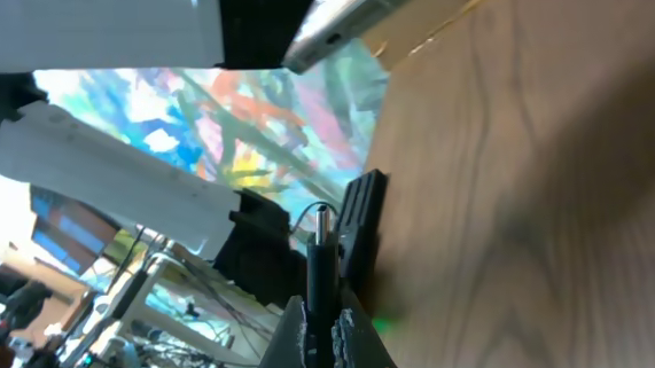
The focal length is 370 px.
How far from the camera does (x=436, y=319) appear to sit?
1.049 ft

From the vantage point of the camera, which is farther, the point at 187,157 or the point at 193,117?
the point at 187,157

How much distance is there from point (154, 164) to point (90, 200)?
5.7 centimetres

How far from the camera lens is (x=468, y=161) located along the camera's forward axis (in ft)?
1.367

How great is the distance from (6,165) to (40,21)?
112mm

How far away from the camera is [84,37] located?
0.806 ft

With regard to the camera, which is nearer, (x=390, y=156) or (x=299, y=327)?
(x=299, y=327)

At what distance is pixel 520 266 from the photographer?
29.1 centimetres

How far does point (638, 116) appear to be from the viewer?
0.296m

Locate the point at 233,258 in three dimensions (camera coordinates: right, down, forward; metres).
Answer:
(-0.085, 0.067, 0.331)

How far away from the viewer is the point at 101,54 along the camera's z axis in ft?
0.828

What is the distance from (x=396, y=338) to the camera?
33.9 centimetres

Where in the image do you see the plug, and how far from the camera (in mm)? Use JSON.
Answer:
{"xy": [320, 265], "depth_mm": 86}

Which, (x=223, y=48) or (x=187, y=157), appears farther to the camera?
(x=187, y=157)

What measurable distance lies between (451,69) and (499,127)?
20.3cm

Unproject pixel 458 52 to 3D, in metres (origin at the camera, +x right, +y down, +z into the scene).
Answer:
(0.206, -0.208, 0.597)

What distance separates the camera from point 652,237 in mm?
238

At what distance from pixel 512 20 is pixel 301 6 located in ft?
1.332
